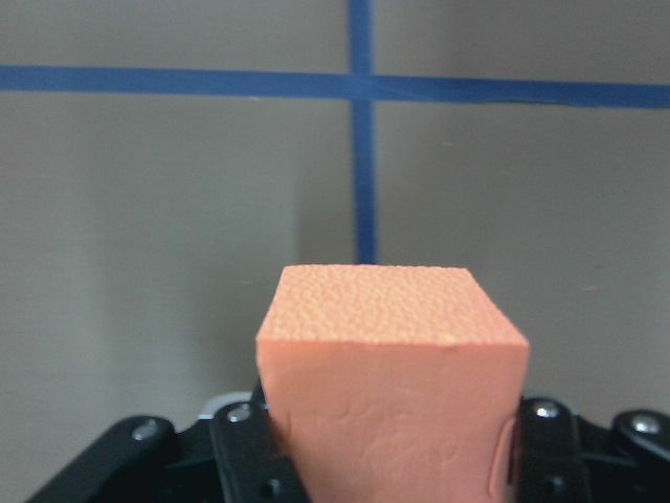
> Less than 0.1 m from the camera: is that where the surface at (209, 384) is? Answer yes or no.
no
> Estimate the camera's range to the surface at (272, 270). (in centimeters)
Maybe 21.4 cm.
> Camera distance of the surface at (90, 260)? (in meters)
Somewhere near 0.211 m.
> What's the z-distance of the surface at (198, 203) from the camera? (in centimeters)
I'd say 20.8 cm.
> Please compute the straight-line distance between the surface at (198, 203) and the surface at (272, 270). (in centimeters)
Roughly 4.2 cm in a straight line.
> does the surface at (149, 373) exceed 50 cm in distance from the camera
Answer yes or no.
no
